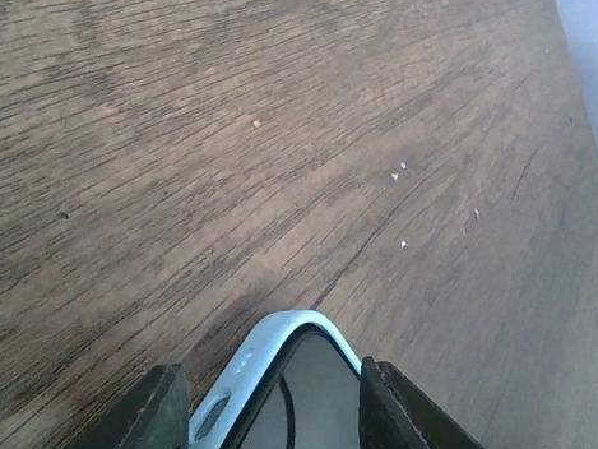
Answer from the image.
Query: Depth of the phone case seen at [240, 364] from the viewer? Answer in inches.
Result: ~4.5 in
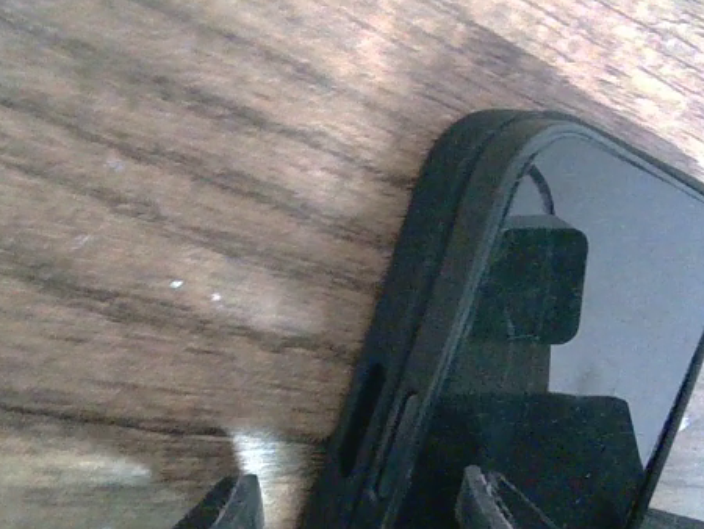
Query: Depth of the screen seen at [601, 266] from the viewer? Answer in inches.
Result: ~3.9 in
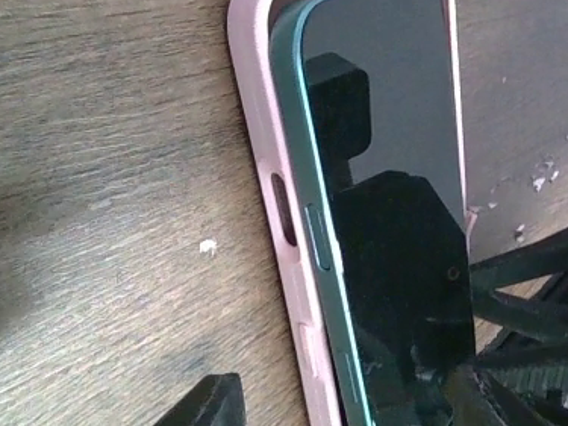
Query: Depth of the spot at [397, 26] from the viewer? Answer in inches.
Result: ~5.6 in
